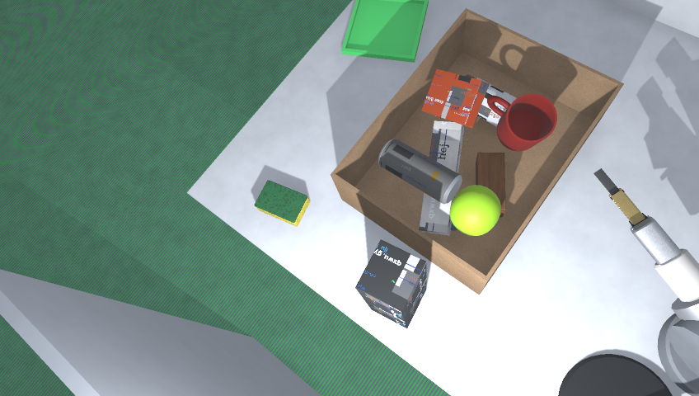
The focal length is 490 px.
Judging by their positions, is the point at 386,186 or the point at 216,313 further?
the point at 216,313

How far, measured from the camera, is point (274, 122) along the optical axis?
3.296 ft

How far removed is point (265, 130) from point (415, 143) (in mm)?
306

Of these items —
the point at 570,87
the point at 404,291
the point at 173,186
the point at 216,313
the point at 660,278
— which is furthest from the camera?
the point at 173,186

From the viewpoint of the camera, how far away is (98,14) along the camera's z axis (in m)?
2.481

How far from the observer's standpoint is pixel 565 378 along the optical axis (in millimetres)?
749

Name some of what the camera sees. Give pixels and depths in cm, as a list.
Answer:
- sponge [282,203]: 90.5 cm
- mug [524,120]: 86.3 cm
- box [393,283]: 64.2 cm

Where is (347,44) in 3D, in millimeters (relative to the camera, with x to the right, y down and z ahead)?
(-4, -328, 1040)

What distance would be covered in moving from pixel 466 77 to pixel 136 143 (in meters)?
1.782

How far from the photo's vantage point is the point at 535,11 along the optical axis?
1008mm

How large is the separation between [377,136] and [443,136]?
0.118m

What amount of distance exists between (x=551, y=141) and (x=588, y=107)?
86mm

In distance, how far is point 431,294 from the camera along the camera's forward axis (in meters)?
0.836

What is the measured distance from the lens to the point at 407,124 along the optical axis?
3.131ft

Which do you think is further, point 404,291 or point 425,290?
point 425,290

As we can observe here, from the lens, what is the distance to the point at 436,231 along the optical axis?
80.4 cm

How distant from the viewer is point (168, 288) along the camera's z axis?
1.902 meters

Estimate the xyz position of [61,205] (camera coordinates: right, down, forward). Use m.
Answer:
(-1.244, 0.034, 2.108)
